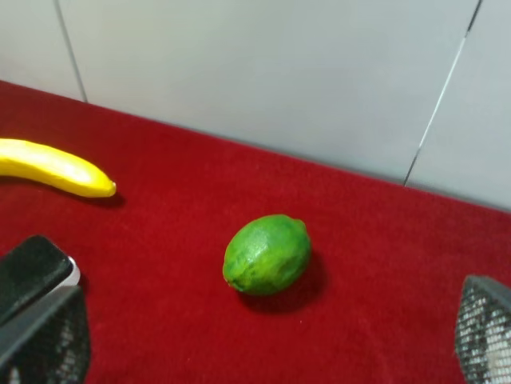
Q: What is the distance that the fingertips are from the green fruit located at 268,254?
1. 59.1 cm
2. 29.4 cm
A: 2
